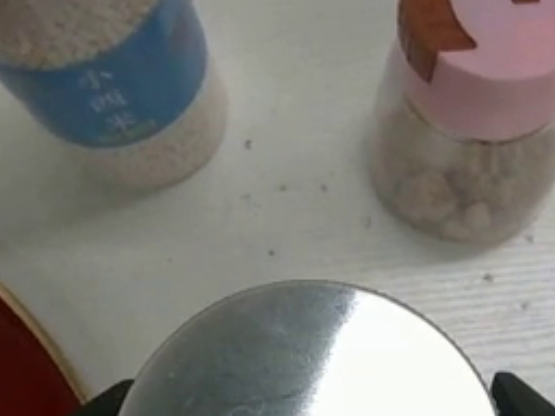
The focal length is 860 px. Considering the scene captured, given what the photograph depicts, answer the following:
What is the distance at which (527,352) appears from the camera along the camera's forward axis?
26.8 centimetres

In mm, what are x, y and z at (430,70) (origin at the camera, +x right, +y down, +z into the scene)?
(35, -31, 196)

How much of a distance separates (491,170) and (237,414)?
137 millimetres

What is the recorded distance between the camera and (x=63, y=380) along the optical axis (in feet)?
0.847

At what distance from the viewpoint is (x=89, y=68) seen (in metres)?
0.219

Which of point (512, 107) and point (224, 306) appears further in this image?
point (512, 107)

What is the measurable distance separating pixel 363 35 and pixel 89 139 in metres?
0.109

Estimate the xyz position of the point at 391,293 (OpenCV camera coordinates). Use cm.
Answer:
(3.8, 2.8, 28.0)

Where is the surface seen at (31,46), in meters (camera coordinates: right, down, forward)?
(-0.057, -0.037, 0.208)

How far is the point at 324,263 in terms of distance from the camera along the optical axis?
28.6 cm

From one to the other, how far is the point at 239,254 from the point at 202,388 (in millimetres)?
177

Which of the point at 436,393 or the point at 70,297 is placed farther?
the point at 70,297

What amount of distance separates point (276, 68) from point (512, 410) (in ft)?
0.672

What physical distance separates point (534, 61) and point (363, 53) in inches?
5.03

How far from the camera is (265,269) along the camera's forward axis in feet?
0.942

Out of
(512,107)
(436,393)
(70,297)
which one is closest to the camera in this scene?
(436,393)

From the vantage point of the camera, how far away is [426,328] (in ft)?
0.372

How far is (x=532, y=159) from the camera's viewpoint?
0.228 meters

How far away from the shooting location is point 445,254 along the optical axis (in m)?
0.282

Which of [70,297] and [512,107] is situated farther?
[70,297]

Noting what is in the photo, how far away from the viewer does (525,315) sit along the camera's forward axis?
0.892 ft

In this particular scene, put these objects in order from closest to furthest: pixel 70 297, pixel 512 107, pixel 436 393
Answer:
pixel 436 393 → pixel 512 107 → pixel 70 297

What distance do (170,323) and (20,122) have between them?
0.093 m
